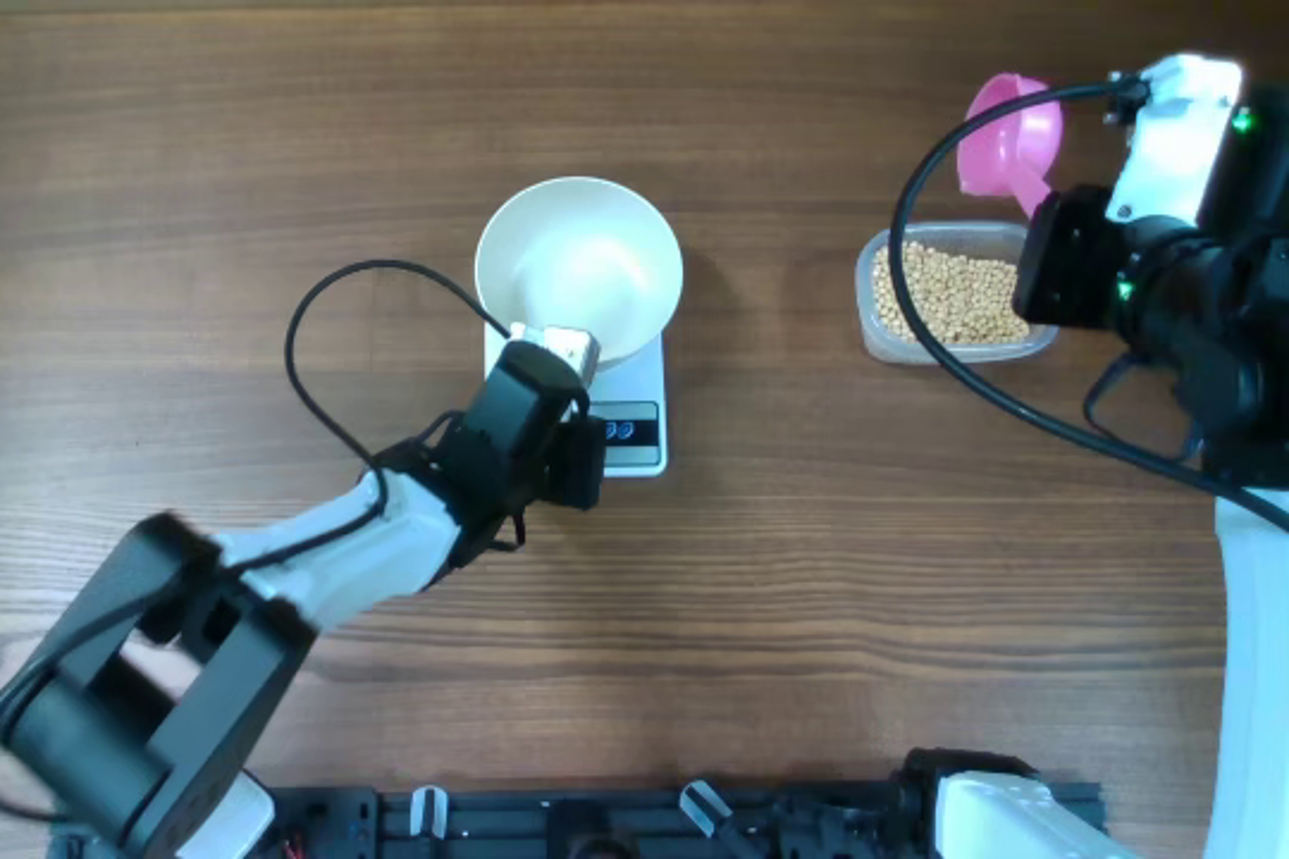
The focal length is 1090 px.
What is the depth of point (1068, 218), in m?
0.523
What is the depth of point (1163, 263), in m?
0.481
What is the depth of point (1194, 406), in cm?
41.1
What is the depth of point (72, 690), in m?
0.457
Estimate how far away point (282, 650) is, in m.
0.448
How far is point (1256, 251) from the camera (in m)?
0.428
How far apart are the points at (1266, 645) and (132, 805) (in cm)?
43.5
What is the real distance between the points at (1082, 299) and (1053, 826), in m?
0.279
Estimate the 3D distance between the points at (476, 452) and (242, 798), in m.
0.246
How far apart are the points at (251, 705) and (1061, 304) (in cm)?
42.8
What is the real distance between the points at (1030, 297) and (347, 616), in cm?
37.9
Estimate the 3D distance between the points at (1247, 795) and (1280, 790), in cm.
1.8
